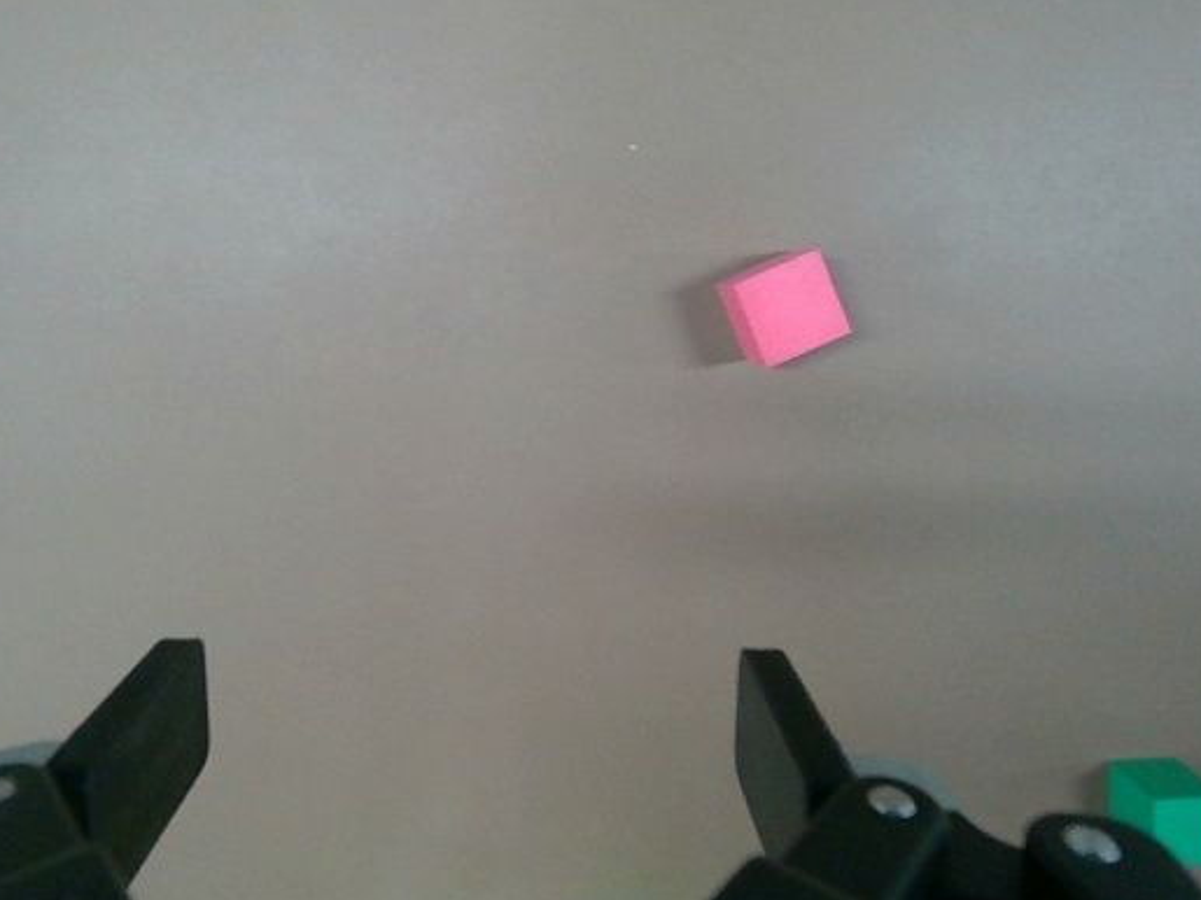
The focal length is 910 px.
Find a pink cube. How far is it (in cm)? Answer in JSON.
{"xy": [784, 306], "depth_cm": 58.5}
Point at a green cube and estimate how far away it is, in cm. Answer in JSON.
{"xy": [1157, 796], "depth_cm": 62.5}
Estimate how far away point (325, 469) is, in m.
0.659
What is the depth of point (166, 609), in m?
0.672
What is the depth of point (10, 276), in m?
0.650
